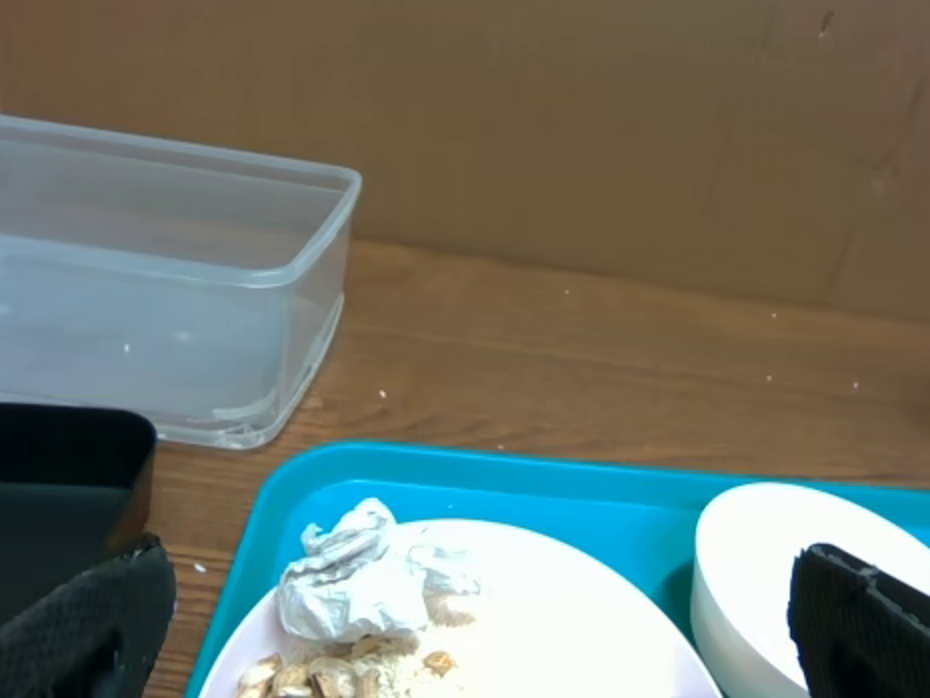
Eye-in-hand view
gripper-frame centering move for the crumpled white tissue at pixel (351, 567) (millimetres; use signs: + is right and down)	[-50, 112]
